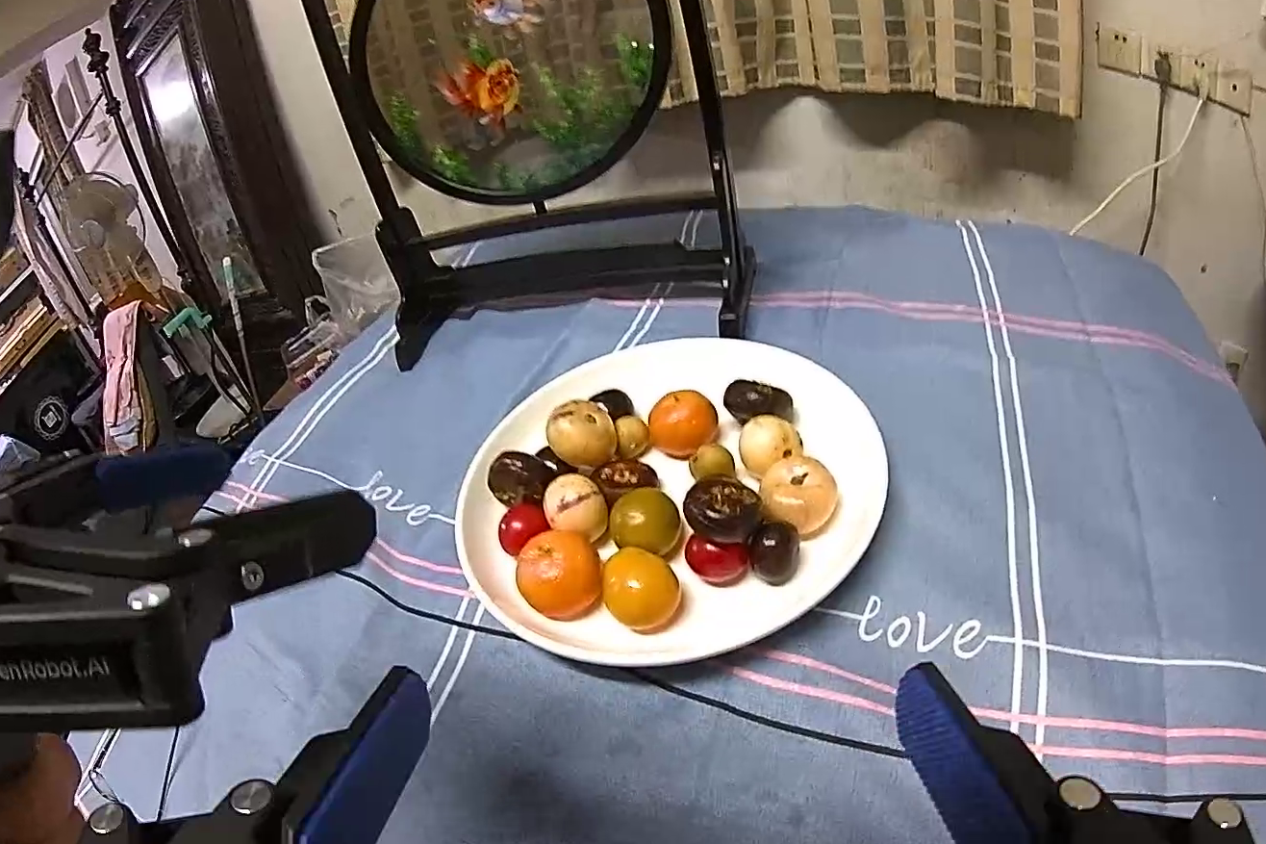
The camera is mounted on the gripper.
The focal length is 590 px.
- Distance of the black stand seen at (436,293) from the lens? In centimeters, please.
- Roughly 57.7 cm.
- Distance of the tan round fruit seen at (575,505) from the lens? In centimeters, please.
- Roughly 32.0 cm.
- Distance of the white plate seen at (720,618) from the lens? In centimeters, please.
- Roughly 29.7 cm.
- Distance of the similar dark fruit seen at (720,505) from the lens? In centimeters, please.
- Roughly 29.4 cm.
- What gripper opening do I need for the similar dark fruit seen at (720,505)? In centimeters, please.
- Best guess: 3.9 cm.
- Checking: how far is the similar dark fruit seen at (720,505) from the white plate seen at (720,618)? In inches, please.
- Approximately 2.3 in.
